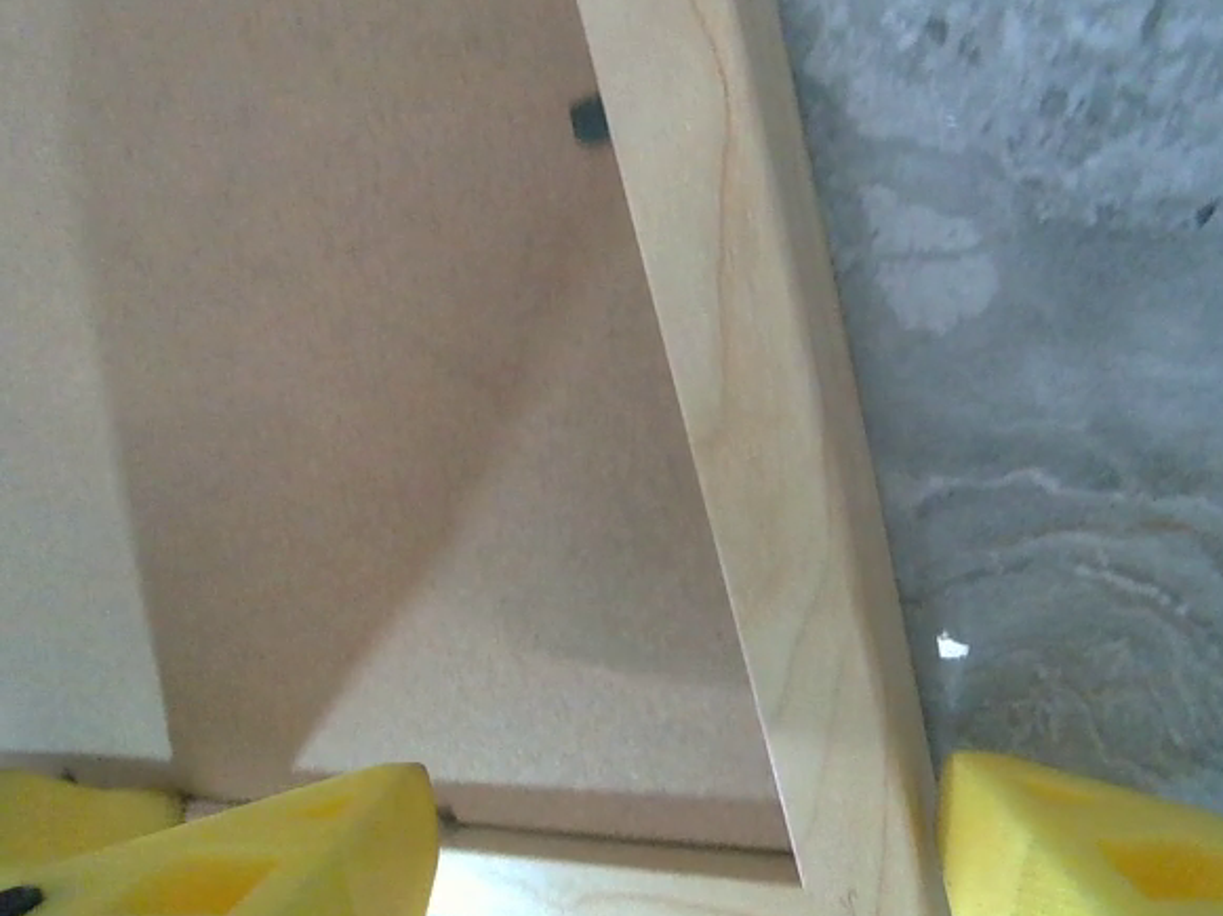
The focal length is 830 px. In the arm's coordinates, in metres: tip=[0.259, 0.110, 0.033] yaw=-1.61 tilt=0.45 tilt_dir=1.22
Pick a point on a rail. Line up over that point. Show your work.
Rail: at (737, 401)
Spot straight below the gripper: (735, 723)
Error right in the image ~ 0.003 m
Error up in the image ~ 0.044 m
Image right, in the arm's axes = (cos(yaw), sin(yaw)) = (cos(-1.61), sin(-1.61)) = (-0.039, -0.999)
Image up, in the arm's axes = (-sin(yaw), cos(yaw)) = (0.999, -0.039)
Move = error right * image right + error up * image up = 0.003 * (-0.039, -0.999) + 0.044 * (0.999, -0.039) = (0.044, -0.005) m
Target = tip + move = (0.259, 0.110) + (0.044, -0.005) = (0.303, 0.105) m
Length of the move = sqrt(0.044**2 + (-0.005)**2) = 0.044 m
Already lined up (within 0.02 m)? 0.044 >= 0.02, so no
